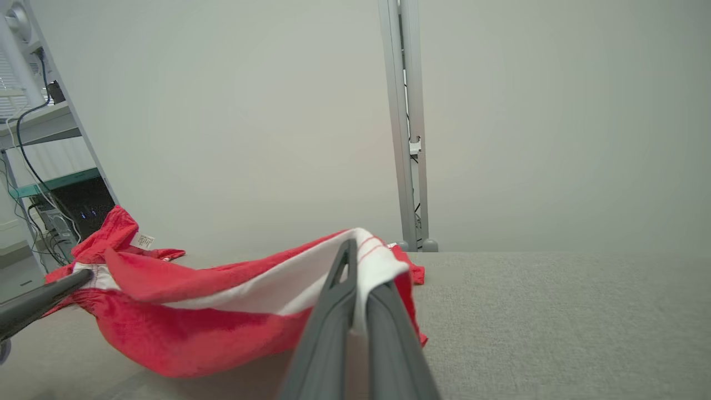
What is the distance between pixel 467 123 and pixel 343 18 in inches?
13.14

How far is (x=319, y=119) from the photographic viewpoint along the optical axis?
0.645 meters

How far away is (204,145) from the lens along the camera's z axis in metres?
0.756

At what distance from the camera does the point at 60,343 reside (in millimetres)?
324

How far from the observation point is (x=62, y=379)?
26.6cm

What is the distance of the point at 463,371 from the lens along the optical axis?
0.215 m

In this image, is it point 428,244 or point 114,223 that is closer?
point 114,223

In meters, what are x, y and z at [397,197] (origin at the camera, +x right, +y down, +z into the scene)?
(0.104, -0.060, 0.674)

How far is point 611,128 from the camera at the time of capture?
0.498 m

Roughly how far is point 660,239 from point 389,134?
615 millimetres

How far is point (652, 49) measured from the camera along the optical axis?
1.426ft

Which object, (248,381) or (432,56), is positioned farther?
(432,56)

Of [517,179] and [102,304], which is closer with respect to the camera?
[102,304]

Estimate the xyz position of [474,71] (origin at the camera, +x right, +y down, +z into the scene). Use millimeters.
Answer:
(234, -295, 532)

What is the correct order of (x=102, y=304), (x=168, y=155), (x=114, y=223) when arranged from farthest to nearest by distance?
(x=168, y=155)
(x=114, y=223)
(x=102, y=304)

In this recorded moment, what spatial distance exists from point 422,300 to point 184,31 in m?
0.809

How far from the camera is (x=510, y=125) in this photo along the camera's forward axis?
55.0 centimetres

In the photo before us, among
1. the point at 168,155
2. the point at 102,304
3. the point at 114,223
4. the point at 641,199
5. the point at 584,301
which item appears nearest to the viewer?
the point at 102,304

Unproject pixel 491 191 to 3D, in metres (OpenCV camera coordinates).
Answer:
(0.306, -0.069, 0.611)

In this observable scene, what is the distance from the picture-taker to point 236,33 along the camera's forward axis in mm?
614

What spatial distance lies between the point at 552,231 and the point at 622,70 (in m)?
0.328

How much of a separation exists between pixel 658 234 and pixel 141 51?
4.237ft

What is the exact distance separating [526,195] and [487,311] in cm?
42.6
